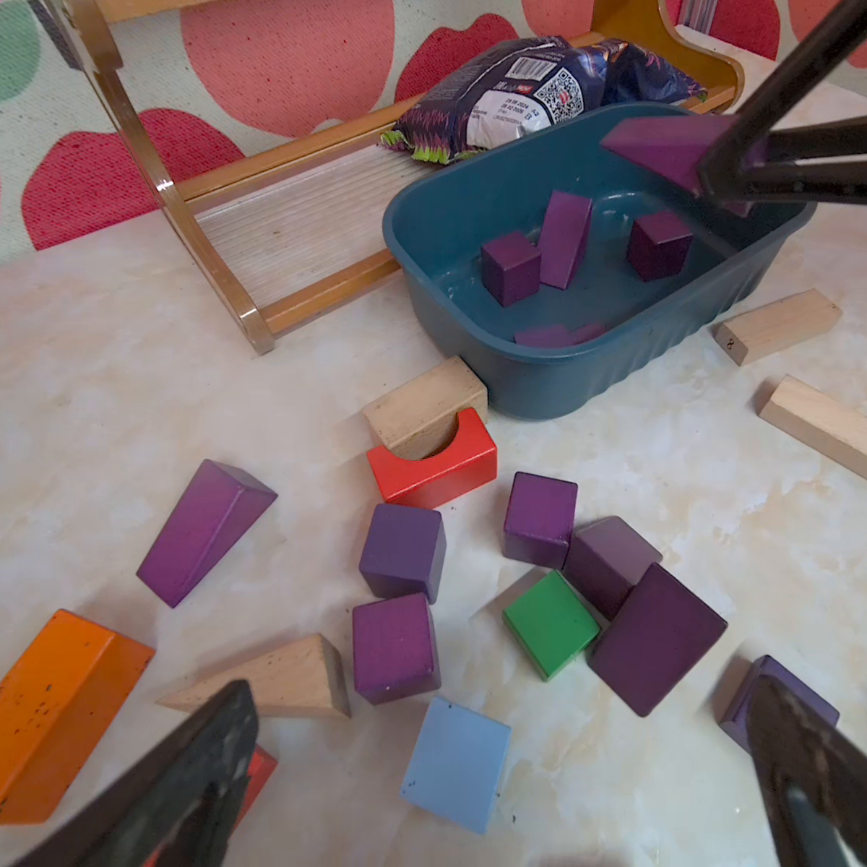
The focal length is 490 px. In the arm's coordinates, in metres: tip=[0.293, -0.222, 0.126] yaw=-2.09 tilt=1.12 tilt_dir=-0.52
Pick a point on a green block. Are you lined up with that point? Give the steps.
Green block: at (554, 627)
Where the gripper would land if lowered straight down: (497, 747)
Gap right in the picture ≈ 0.023 m
Gap up in the picture ≈ 0.040 m
Picture right, in the arm's axes = (cos(yaw), sin(yaw)) = (cos(-2.09), sin(-2.09)) = (-0.496, -0.868)
Picture up, in the arm's axes = (-sin(yaw), cos(yaw)) = (0.868, -0.496)
Move = gap right · picture right + gap up · picture up = 0.023 · (-0.496, -0.868) + 0.040 · (0.868, -0.496) = (0.023, -0.040) m
Target = tip + move = (0.293, -0.222) + (0.023, -0.040) = (0.316, -0.262) m
Distance to move = √(0.023² + (-0.040)²) = 0.046 m
Lined up (within 0.02 m)? 0.046 ≥ 0.02, so no
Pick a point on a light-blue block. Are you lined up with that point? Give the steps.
Light-blue block: at (462, 742)
Where the gripper would land if lowered straight down: (497, 747)
Gap right in the picture ≈ -0.012 m
Gap up in the picture ≈ 0.001 m
Picture right, in the arm's axes = (cos(yaw), sin(yaw)) = (cos(-2.09), sin(-2.09)) = (-0.496, -0.868)
Picture up, in the arm's axes = (-sin(yaw), cos(yaw)) = (0.868, -0.496)
Move = gap right · picture right + gap up · picture up = -0.012 · (-0.496, -0.868) + 0.001 · (0.868, -0.496) = (0.007, 0.010) m
Target = tip + move = (0.293, -0.222) + (0.007, 0.010) = (0.300, -0.212) m
Distance to move = √(0.007² + 0.010²) = 0.012 m
Lined up (within 0.02 m)? 0.012 < 0.02, so yes
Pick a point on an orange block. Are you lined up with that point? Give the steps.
Orange block: at (5, 771)
Where the gripper would land if lowered straight down: (497, 747)
Gap right in the picture ≈ -0.166 m
Gap up in the picture ≈ -0.006 m
Picture right, in the arm's axes = (cos(yaw), sin(yaw)) = (cos(-2.09), sin(-2.09)) = (-0.496, -0.868)
Picture up, in the arm's axes = (-sin(yaw), cos(yaw)) = (0.868, -0.496)
Move = gap right · picture right + gap up · picture up = -0.166 · (-0.496, -0.868) + (-0.006) · (0.868, -0.496) = (0.077, 0.147) m
Target = tip + move = (0.293, -0.222) + (0.077, 0.147) = (0.370, -0.075) m
Distance to move = √(0.077² + 0.147²) = 0.166 m
Lined up (within 0.02 m)? 0.166 ≥ 0.02, so no
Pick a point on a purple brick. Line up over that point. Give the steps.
Purple brick: at (226, 498)
Where the gripper would land if lowered straight down: (497, 747)
Gap right in the picture ≈ -0.126 m
Gap up in the picture ≈ 0.094 m
Picture right, in the arm's axes = (cos(yaw), sin(yaw)) = (cos(-2.09), sin(-2.09)) = (-0.496, -0.868)
Picture up, in the arm's axes = (-sin(yaw), cos(yaw)) = (0.868, -0.496)
Move = gap right · picture right + gap up · picture up = -0.126 · (-0.496, -0.868) + 0.094 · (0.868, -0.496) = (0.144, 0.063) m
Target = tip + move = (0.293, -0.222) + (0.144, 0.063) = (0.437, -0.159) m
Distance to move = √(0.144² + 0.063²) = 0.157 m
Lined up before the move (within 0.02 m)? 0.157 ≥ 0.02, so no
